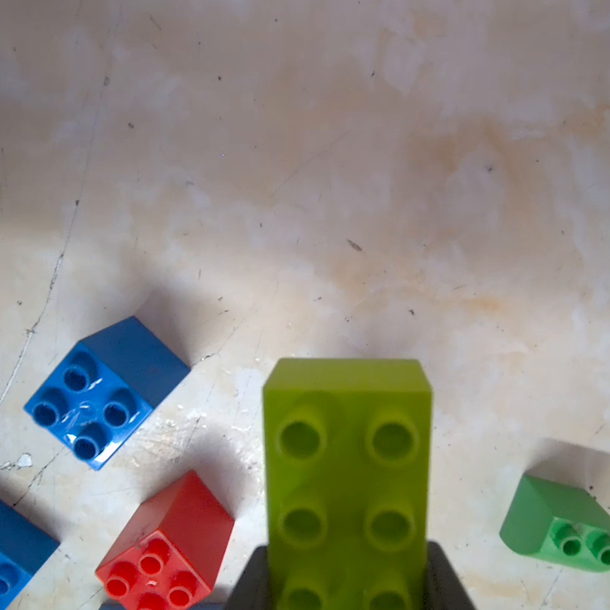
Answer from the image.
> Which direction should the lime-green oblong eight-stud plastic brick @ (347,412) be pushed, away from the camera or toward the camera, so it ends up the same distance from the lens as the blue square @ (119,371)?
Away from the camera
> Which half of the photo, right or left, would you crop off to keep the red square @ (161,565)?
Right
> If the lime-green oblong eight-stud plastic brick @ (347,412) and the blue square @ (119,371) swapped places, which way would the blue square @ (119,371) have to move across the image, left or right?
Right
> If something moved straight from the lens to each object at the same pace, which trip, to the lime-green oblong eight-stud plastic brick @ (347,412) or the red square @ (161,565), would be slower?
The red square
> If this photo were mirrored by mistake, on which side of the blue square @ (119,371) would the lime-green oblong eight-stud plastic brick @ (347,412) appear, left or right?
Left
